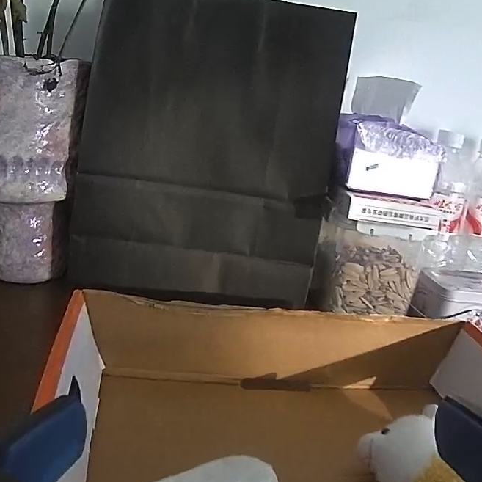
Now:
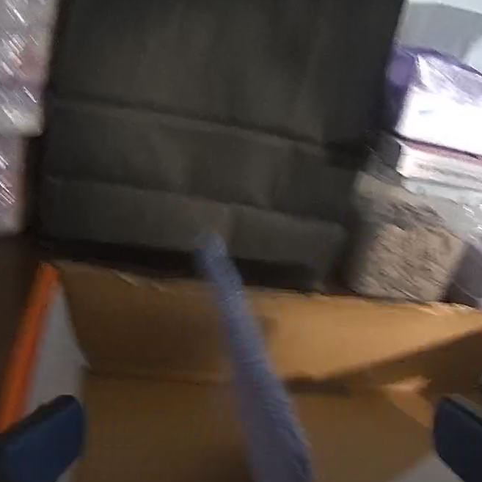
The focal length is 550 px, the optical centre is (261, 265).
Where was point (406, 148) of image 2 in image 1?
[355, 198]
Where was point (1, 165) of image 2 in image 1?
[36, 227]
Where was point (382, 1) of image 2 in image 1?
[328, 81]
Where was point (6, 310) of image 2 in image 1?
[44, 336]
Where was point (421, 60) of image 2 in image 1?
[361, 126]
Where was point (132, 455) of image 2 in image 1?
[139, 427]
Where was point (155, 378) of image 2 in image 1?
[159, 379]
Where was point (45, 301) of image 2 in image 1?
[73, 318]
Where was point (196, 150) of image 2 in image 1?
[190, 211]
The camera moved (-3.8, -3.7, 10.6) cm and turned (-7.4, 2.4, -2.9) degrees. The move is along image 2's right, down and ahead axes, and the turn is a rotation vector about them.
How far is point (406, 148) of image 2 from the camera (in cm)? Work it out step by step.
In image 1: (355, 198)
Lens distortion: too large to triangulate
Depth ≈ 39.7 cm
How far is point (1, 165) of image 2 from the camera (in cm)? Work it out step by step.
In image 1: (36, 227)
Lens distortion: too large to triangulate
Depth ≈ 41.7 cm
